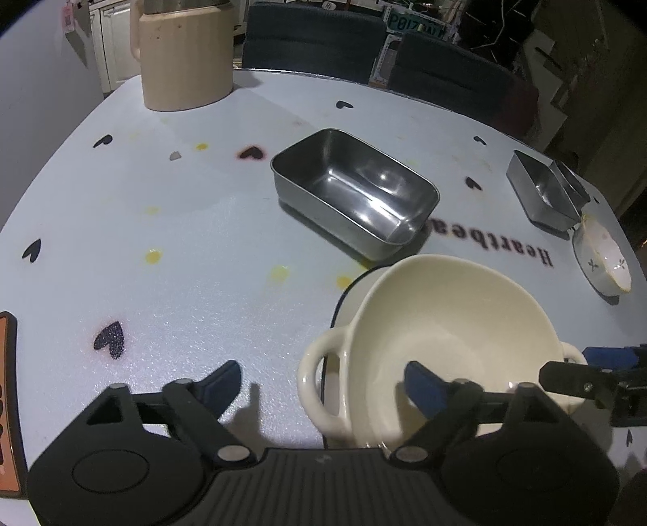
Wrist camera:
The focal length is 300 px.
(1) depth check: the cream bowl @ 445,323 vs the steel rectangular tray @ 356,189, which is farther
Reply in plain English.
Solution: The steel rectangular tray is further.
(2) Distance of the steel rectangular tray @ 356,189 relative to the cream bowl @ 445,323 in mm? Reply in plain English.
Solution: About 167 mm, straight-line.
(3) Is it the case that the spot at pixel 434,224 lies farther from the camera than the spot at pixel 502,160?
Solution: no
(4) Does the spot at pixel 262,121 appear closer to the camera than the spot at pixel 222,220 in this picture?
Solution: no
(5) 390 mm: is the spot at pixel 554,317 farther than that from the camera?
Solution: no
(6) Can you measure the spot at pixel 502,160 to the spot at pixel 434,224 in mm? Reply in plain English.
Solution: Best guess: 289 mm.
